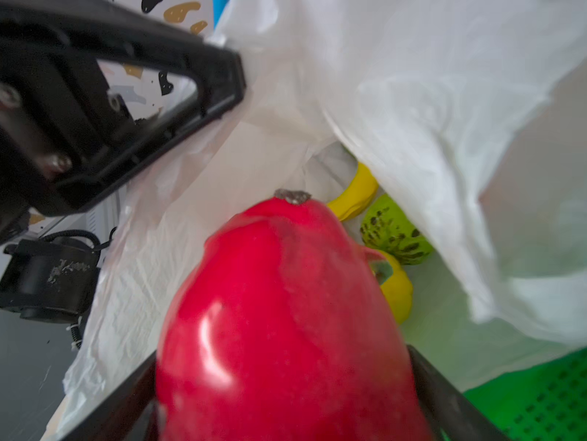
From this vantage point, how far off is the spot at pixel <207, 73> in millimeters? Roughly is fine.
78 millimeters
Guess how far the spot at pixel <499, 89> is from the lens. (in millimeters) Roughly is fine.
65 millimeters
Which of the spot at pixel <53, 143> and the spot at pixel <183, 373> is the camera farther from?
the spot at pixel <53, 143>
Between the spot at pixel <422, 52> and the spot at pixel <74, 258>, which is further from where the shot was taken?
the spot at pixel <74, 258>
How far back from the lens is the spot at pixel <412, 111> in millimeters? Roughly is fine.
76 millimeters
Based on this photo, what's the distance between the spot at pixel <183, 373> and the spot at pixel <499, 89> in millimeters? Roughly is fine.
105 millimeters
